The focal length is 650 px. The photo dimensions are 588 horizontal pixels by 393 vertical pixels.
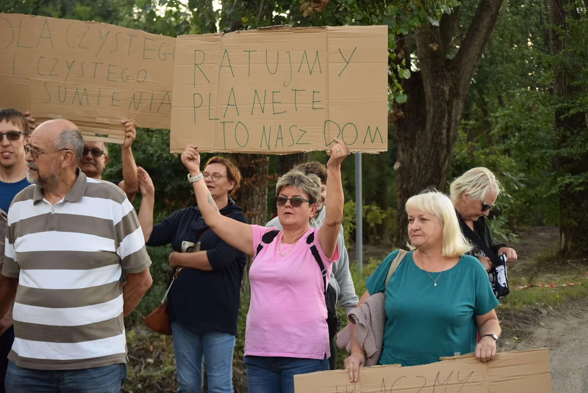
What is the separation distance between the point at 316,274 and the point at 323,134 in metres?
0.80

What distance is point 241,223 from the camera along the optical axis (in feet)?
12.8

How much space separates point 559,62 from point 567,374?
7.90m

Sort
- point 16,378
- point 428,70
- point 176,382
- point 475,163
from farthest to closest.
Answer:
point 475,163
point 428,70
point 176,382
point 16,378

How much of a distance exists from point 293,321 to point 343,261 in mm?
974

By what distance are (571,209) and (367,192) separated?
9.31 meters

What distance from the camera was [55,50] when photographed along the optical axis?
4.25m

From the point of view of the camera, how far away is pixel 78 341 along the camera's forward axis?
124 inches

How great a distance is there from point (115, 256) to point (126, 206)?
26 centimetres

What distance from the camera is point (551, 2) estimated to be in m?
13.4

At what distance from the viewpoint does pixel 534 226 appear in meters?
29.4

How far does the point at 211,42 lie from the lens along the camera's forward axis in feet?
13.0

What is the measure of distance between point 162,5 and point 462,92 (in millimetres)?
4211

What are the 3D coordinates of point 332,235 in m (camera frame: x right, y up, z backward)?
(0.21, -0.21, -3.56)

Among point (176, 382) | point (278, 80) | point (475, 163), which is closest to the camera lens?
point (278, 80)

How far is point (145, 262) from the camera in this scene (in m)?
3.42

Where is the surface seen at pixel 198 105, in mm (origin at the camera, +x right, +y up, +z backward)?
(-577, 548, -3938)

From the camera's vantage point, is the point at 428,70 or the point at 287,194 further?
the point at 428,70

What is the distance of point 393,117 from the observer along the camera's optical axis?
9.53 metres

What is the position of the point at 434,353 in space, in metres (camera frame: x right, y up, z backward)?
(0.71, -0.79, -3.27)

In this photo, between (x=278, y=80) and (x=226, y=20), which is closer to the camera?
(x=278, y=80)

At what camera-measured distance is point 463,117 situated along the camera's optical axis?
20529 millimetres

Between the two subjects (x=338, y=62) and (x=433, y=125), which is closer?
(x=338, y=62)
